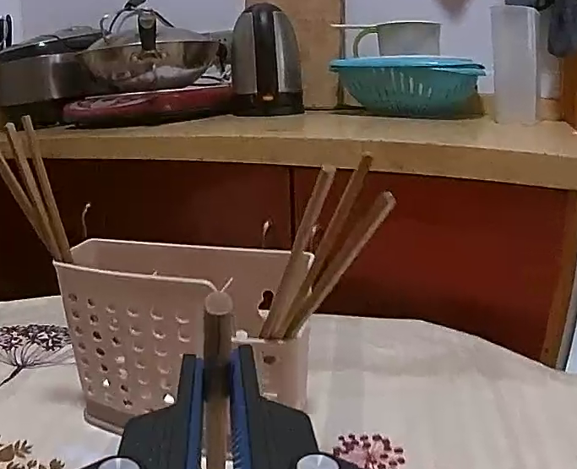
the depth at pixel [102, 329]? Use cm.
35.6 cm.

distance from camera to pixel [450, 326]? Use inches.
26.1 in.

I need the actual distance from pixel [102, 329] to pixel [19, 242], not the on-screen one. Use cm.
78.9 cm.

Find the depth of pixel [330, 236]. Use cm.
28.0 cm.

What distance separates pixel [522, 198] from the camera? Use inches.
22.6 in.

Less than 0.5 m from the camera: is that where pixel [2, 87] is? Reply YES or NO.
NO.

